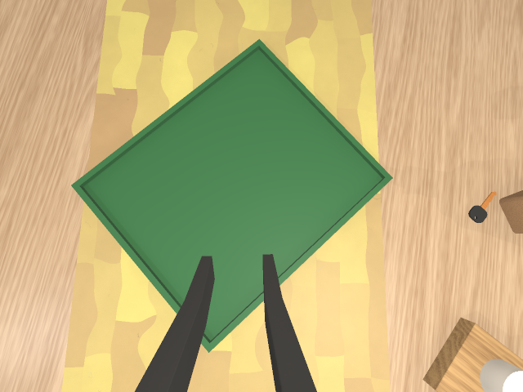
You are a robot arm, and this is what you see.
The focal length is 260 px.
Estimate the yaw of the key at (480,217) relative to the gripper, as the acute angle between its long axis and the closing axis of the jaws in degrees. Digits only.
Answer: 45
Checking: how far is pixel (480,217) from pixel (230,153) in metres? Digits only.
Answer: 0.34
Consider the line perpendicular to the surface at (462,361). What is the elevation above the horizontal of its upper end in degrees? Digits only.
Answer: 90
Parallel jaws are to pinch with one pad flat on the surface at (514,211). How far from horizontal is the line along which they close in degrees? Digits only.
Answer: 0
